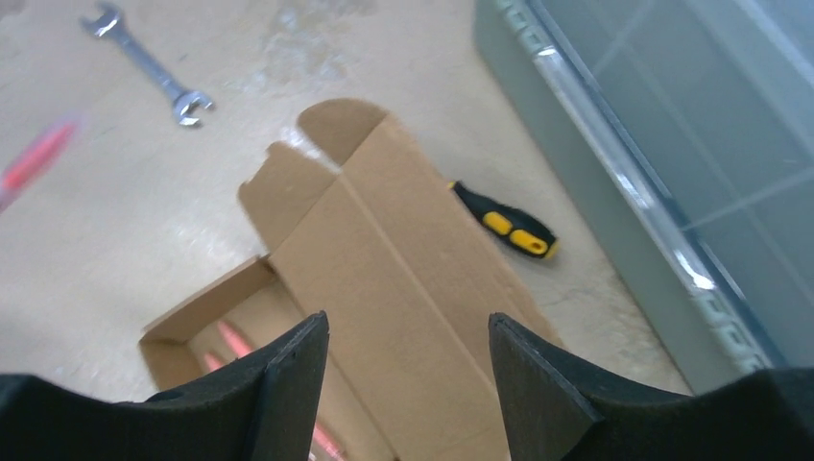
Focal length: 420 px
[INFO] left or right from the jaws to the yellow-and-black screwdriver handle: Right.
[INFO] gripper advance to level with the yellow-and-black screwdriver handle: 6 inches.
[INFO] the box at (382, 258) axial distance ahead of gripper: 3 inches.
